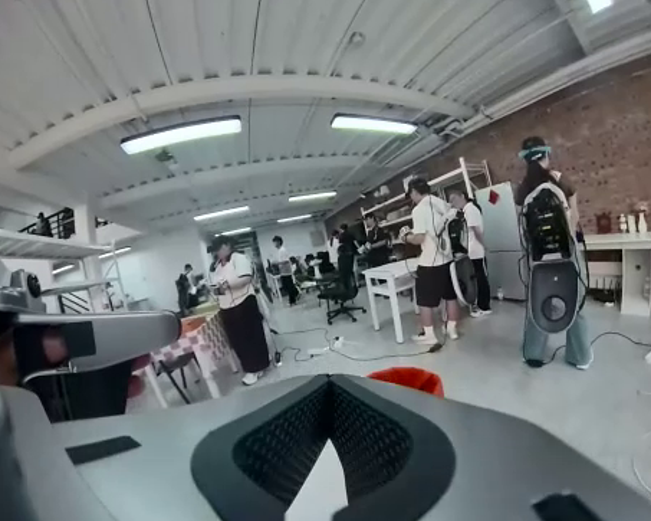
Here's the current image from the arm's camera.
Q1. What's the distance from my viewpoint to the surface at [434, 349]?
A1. 5.7 feet

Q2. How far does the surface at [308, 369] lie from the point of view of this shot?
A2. 6.5 feet

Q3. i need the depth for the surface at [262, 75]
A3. 5.0 feet

